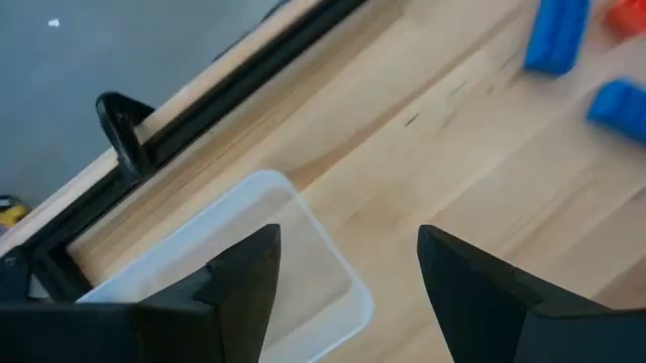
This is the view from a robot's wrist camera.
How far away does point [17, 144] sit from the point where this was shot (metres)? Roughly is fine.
1.26 m
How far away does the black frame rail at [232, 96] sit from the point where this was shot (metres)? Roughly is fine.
0.28 m
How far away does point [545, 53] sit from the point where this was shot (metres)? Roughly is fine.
0.26 m
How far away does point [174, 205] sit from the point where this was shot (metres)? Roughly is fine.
0.29 m
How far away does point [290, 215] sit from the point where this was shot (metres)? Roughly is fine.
0.28 m
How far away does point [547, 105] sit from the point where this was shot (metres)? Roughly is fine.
0.28 m
